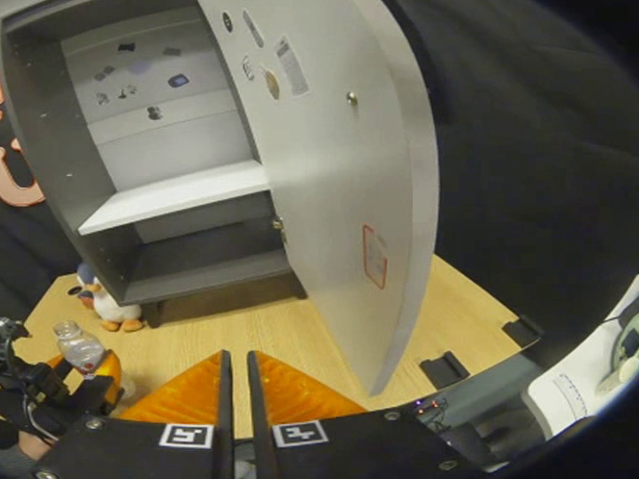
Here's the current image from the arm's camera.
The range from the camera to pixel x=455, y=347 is 49 cm.
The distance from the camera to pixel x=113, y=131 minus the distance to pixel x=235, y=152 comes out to -21 cm.
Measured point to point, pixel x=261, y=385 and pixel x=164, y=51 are 85 cm apart.
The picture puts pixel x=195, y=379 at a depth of 10 cm.
